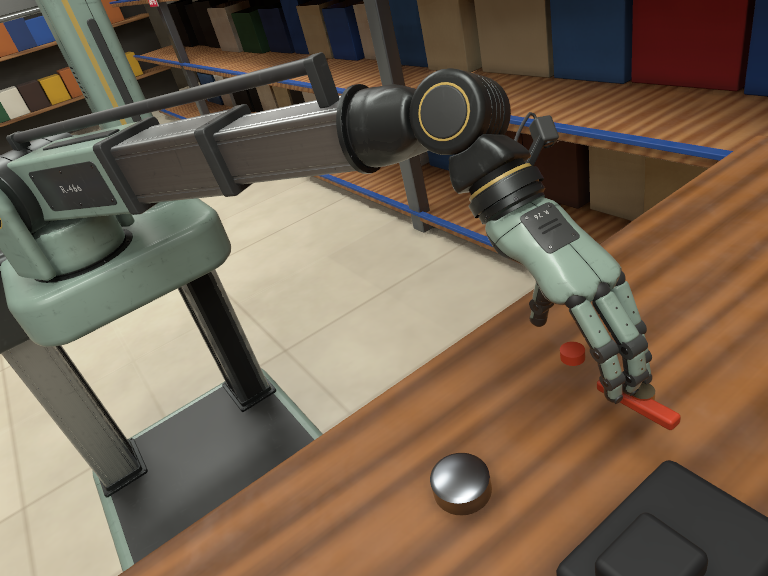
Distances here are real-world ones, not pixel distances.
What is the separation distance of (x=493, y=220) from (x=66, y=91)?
6.123 m

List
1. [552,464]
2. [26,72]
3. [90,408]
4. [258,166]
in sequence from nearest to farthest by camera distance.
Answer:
[552,464] → [258,166] → [90,408] → [26,72]

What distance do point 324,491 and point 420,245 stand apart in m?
1.951

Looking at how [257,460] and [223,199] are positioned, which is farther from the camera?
[223,199]

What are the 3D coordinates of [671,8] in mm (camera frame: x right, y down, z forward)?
(805, -783, 1584)

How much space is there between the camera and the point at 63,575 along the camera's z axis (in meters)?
1.458

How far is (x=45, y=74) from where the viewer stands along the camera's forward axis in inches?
214.89

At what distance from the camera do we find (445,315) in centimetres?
199.5

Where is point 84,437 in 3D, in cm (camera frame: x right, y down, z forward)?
(-64.7, 32.3, 122.1)

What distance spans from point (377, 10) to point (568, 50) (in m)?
0.680

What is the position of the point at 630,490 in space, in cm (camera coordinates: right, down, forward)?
(20.3, 16.7, 46.5)

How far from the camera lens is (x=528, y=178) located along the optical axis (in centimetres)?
45.7

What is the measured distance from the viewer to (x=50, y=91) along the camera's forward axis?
5337mm

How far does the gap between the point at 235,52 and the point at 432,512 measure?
4292 millimetres

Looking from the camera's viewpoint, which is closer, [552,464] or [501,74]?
[552,464]

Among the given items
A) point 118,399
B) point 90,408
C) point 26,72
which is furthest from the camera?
point 26,72

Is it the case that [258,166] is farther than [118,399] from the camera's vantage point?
No

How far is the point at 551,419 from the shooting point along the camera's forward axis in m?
0.542

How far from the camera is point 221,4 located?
4191 mm

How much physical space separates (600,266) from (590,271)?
10 millimetres

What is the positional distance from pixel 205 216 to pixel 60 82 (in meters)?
5.514

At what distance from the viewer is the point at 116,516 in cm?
124.1

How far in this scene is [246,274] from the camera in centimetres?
257.0
